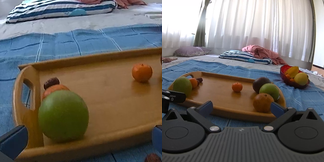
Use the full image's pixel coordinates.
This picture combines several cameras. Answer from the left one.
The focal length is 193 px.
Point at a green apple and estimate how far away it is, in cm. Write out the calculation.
Position in the image: (63, 115)
Edge pixels: (63, 90), (63, 141)
Size in the image = 141 - 90 = 51 px
Actual size ~ 5.6 cm
Depth = focal length * actual size / size in the image = 193 * 5.6 / 51 = 21.2 cm
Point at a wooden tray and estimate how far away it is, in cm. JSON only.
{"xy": [118, 113], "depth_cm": 26.8}
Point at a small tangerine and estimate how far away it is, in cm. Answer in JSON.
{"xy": [142, 72], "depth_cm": 32.8}
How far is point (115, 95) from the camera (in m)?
0.310
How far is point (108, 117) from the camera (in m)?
0.261
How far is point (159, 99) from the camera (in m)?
0.292
